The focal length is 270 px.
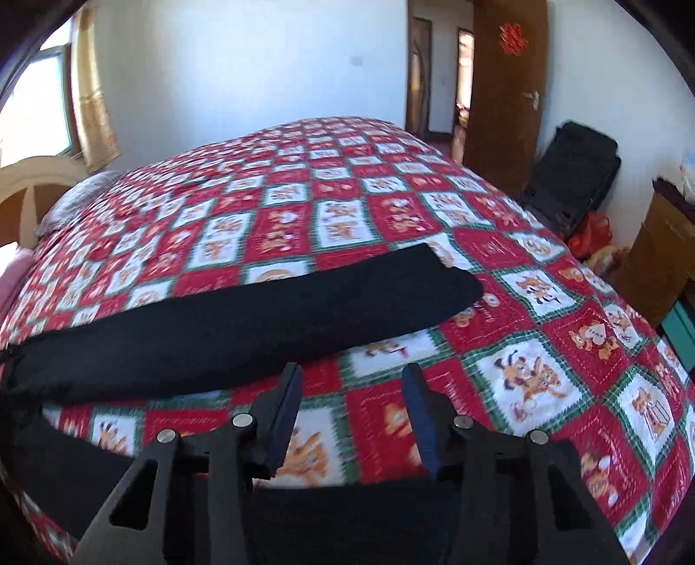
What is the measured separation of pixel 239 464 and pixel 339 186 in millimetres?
502

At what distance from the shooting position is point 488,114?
71.26 inches

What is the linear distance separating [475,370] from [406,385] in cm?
11.4

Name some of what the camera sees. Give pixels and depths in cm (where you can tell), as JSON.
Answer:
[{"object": "black bag", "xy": [574, 174]}, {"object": "wooden cabinet", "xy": [656, 247]}, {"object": "red bag", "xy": [590, 235]}, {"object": "pants", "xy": [259, 313], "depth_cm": 26.0}, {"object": "open door", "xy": [508, 86]}]

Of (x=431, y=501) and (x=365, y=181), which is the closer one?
(x=431, y=501)

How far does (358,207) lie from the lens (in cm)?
42.0

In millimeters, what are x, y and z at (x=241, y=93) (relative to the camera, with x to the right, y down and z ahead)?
(-848, -1605, 1501)

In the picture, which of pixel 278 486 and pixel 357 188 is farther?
pixel 357 188

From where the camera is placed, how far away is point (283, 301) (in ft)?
0.888

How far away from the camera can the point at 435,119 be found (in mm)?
3223

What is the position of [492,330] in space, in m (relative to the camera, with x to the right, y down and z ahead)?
(0.129, 0.029, 0.218)

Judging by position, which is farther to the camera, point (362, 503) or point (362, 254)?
point (362, 254)

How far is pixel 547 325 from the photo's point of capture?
214 mm

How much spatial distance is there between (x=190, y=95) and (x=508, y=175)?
9.106 ft

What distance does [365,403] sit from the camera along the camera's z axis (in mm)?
188

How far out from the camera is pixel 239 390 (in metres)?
0.202

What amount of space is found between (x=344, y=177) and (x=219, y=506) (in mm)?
561

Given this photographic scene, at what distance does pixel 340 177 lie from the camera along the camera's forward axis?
0.516m
